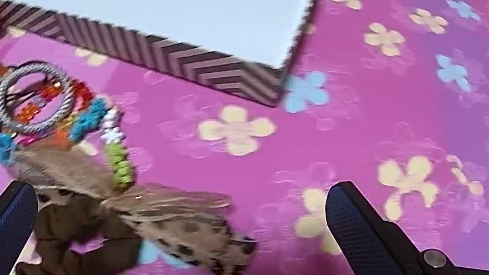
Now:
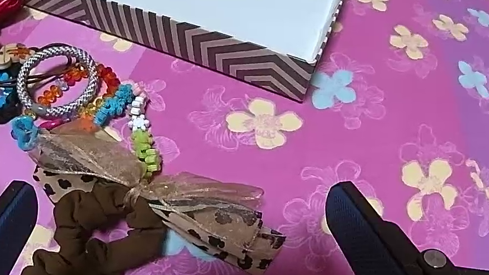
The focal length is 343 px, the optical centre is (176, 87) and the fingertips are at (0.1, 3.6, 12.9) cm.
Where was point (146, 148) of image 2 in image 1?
[119, 160]
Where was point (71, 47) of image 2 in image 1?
[47, 63]
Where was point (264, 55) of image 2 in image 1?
[231, 63]
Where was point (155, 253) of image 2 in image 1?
[130, 262]
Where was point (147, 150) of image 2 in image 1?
[120, 162]
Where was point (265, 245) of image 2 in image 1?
[236, 252]
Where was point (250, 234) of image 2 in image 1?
[217, 241]
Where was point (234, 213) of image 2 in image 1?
[200, 221]
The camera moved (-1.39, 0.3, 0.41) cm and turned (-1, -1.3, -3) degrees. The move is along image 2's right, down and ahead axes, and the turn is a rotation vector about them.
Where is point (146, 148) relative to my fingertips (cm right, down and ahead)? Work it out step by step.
Match in image 1: (119, 160)
Lens distortion: too large to triangulate
Estimated depth ≈ 19.0 cm
Right of the camera = (x - centre x) × depth / focal length = (146 - 176) × 19.0 / 343 = -1.7 cm
Down from the camera = (y - centre y) × depth / focal length = (148 - 87) × 19.0 / 343 = 3.4 cm
Offset = (right, down, depth) - fingertips = (-1.7, 3.4, 19.0) - (0.1, 3.6, 12.9) = (-1.8, -0.2, 6.1) cm
If I closed now, would that point be between the fingertips? no
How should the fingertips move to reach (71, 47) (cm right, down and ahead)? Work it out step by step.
Match in image 1: (47, 63)
Lens distortion: too large to triangulate
Estimated depth ≈ 24.1 cm
Right of the camera ≈ -7.6 cm
Down from the camera ≈ -2.9 cm
Offset = (right, down, depth) - fingertips = (-7.6, -2.9, 24.1) - (0.1, 3.6, 12.9) = (-7.7, -6.5, 11.2) cm
If I closed now, would that point be between the fingertips? no
